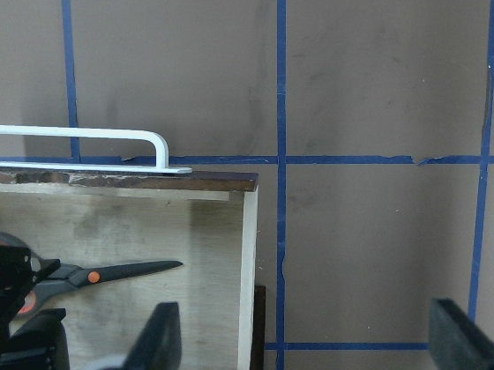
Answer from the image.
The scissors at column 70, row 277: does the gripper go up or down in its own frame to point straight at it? Down.
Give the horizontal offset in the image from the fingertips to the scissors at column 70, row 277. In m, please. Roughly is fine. Left 0.19m.
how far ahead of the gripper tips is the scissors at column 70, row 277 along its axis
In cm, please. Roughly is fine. 19cm.
